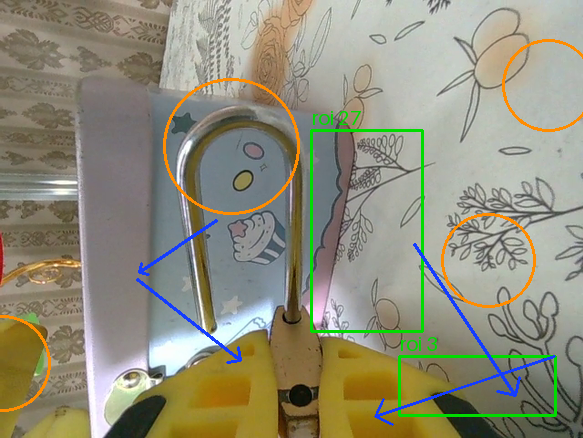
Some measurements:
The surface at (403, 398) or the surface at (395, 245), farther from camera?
surface at (395, 245)
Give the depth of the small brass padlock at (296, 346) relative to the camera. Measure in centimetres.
8.3
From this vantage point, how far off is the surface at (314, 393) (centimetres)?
7.3
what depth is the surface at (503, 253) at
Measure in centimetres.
6.9
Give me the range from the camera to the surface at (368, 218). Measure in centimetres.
10.5
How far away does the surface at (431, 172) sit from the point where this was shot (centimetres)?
8.4
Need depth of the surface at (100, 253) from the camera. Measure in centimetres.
8.4
